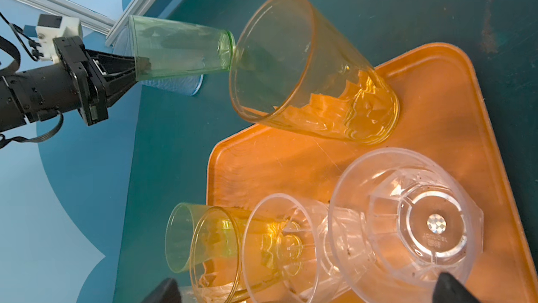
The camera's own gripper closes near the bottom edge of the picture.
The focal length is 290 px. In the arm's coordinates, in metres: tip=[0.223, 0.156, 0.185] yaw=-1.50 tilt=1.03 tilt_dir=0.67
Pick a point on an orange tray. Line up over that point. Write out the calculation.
Orange tray: at (443, 128)
Where the gripper would land: (452, 255)
Offset right in the image: about 0.006 m, after correcting for the viewing angle (in raw pixels, the point is left of the landing spot)
Offset up in the image: about 0.093 m
Image right, in the arm's axes = (cos(yaw), sin(yaw)) = (cos(-1.50), sin(-1.50)) = (0.071, -0.997)
Image up, in the arm's axes = (-sin(yaw), cos(yaw)) = (0.997, 0.071)
Move = offset right * image right + offset up * image up = 0.006 * (0.071, -0.997) + 0.093 * (0.997, 0.071) = (0.093, 0.001) m
Goal = tip + move = (0.223, 0.156) + (0.093, 0.001) = (0.316, 0.157) m
Length of the move = sqrt(0.093^2 + 0.001^2) = 0.093 m
Lined up already (within 0.02 m)? 0.093 >= 0.02, so no
